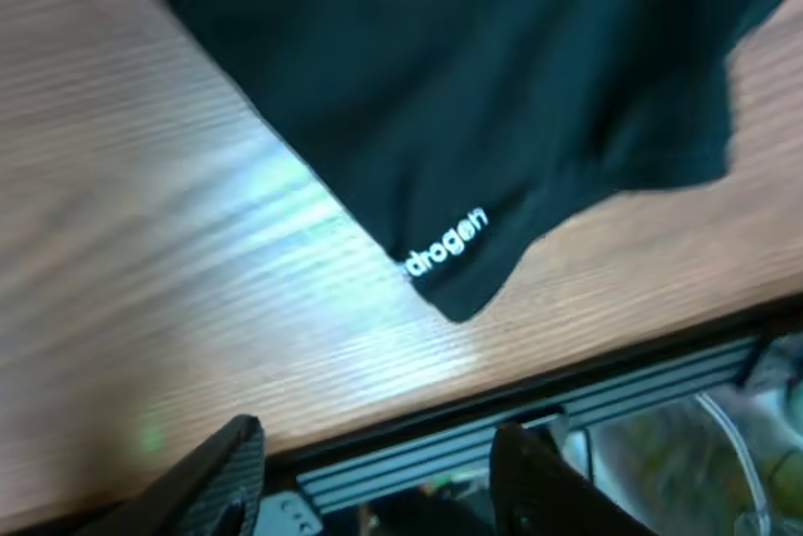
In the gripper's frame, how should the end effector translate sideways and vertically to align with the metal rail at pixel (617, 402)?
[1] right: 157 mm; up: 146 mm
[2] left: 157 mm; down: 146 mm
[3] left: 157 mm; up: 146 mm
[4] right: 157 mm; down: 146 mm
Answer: 4
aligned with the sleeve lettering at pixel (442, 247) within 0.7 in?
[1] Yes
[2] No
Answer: 2
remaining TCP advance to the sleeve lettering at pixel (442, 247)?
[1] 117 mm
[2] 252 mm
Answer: 1
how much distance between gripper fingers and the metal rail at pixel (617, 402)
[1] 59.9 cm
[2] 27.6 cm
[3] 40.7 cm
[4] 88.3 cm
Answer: 2
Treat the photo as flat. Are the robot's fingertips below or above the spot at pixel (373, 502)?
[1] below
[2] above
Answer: 2
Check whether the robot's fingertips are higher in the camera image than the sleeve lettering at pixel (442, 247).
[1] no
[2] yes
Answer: 1
